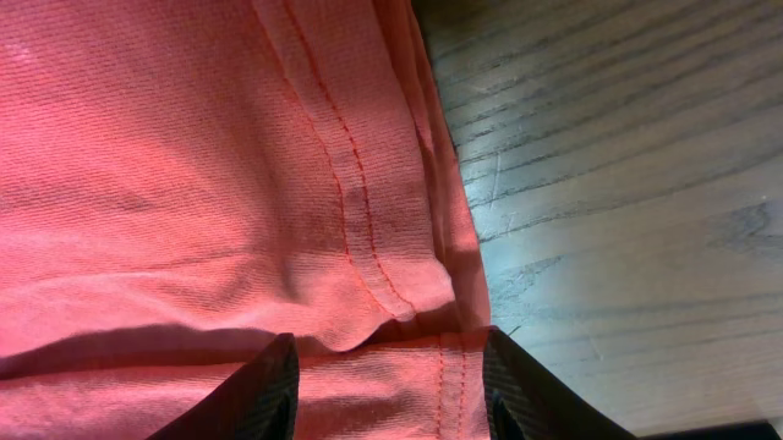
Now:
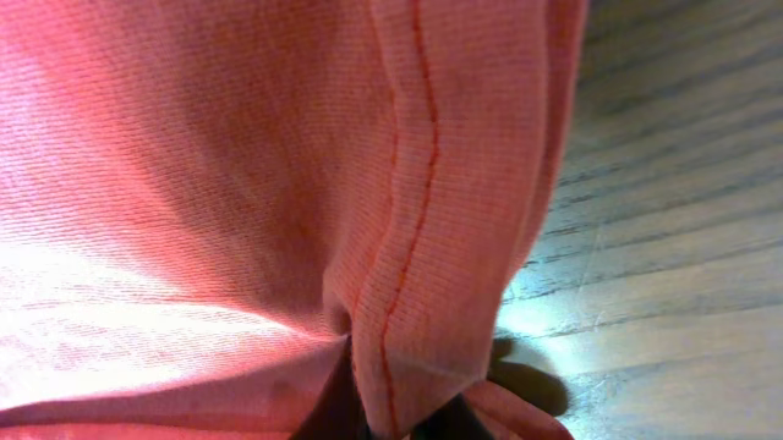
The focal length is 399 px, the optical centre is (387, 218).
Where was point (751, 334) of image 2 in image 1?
[621, 227]
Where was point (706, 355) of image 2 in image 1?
[592, 246]
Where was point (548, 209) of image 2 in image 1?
[459, 143]
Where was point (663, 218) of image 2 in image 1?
[544, 144]
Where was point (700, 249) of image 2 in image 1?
[575, 166]
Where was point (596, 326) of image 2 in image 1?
[509, 232]
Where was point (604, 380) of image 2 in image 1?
[522, 274]
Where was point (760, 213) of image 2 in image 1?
[612, 135]
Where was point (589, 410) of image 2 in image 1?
[514, 299]
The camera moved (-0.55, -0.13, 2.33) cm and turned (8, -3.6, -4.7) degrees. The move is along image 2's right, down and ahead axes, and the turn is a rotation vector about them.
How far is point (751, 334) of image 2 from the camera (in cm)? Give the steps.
Match in image 1: (621, 227)
Lens distortion: small
Without the rotation = (621, 227) rotated by (-8, 3.6, 4.7) degrees = (656, 306)
Shift in x = 656 - 751 = -95 px
Pixels from centre = 656 - 387 = 269 px
Depth = (focal length * move right - pixels from centre * move ahead) / shift = (399 * (-0.55) - 269 * 2.33) / (-95) = (-219.45 - 626.77) / (-95) = -846.22 / (-95) = 8.9 cm
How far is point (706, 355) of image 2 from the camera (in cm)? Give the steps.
Match in image 1: (592, 246)
Lens distortion: small
Without the rotation = (592, 246) rotated by (-8, 3.6, 4.7) degrees = (625, 324)
Shift in x = 625 - 706 = -81 px
Pixels from centre = 625 - 387 = 238 px
Depth = (focal length * move right - pixels from centre * move ahead) / shift = (399 * (-0.55) - 238 * 2.33) / (-81) = (-219.45 - 554.54) / (-81) = -773.99 / (-81) = 9.6 cm
